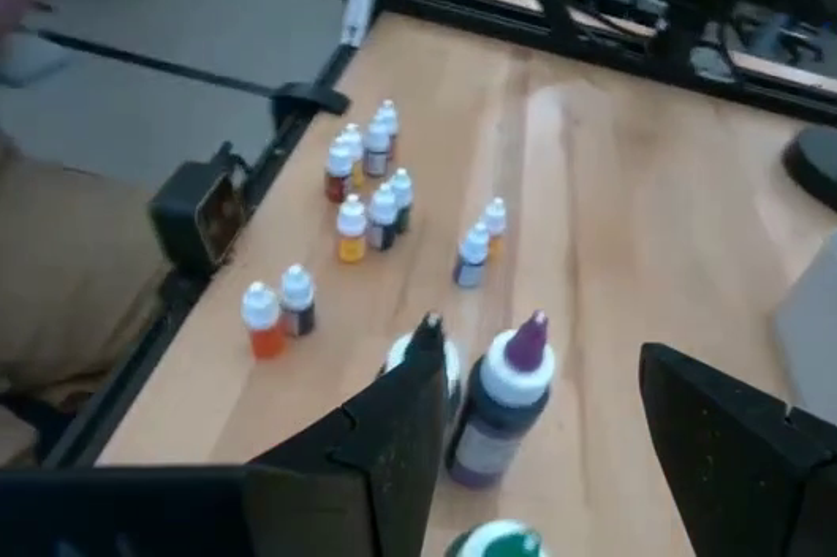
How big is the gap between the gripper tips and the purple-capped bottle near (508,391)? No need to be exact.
9 cm
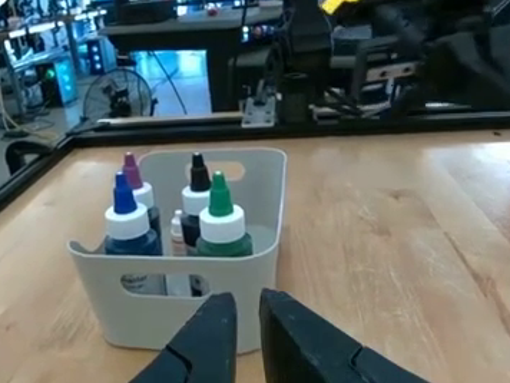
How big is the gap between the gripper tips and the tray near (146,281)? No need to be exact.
19 cm
